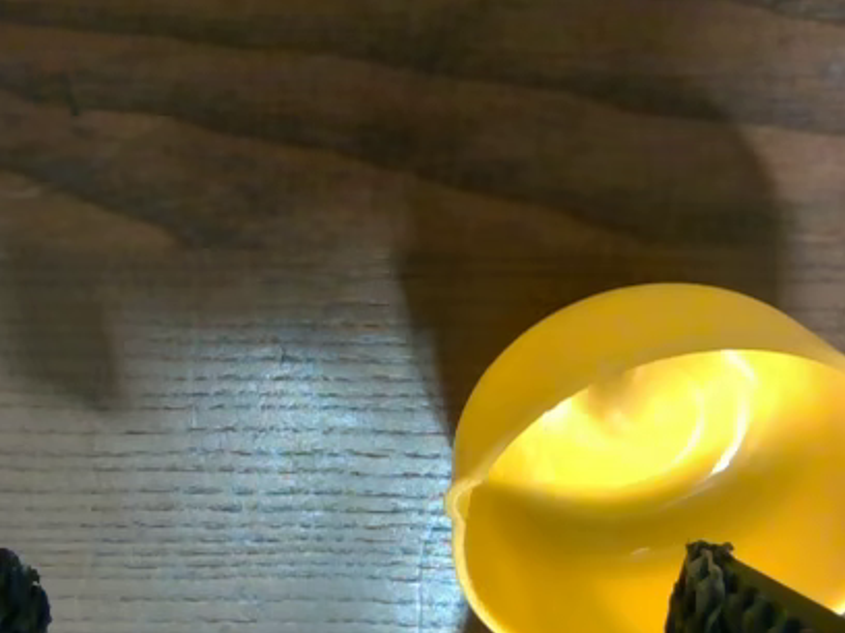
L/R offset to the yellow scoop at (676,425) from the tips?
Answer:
right: 5.6 centimeters
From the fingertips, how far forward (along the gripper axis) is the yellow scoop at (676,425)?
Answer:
3.0 centimeters
